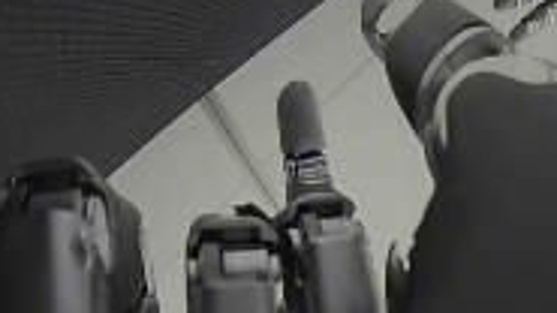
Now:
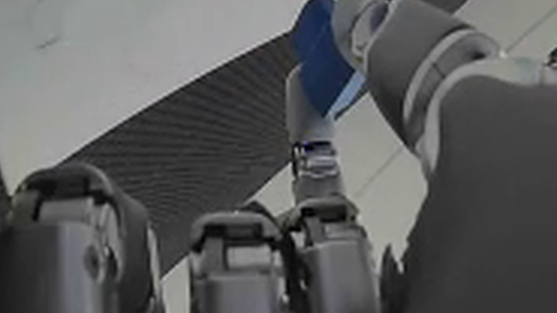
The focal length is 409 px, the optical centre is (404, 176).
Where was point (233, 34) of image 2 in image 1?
out of view
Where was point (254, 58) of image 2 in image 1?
out of view
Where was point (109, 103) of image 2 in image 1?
out of view
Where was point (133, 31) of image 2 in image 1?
out of view
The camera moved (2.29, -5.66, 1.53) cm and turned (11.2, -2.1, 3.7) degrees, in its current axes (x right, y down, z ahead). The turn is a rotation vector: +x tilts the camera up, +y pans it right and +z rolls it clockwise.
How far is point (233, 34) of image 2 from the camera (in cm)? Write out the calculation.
Match in image 1: out of view, so can't triangulate
Depth ≈ 21.5 cm
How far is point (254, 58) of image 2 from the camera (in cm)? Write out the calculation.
Match in image 1: out of view, so can't triangulate
Depth ≈ 28.4 cm
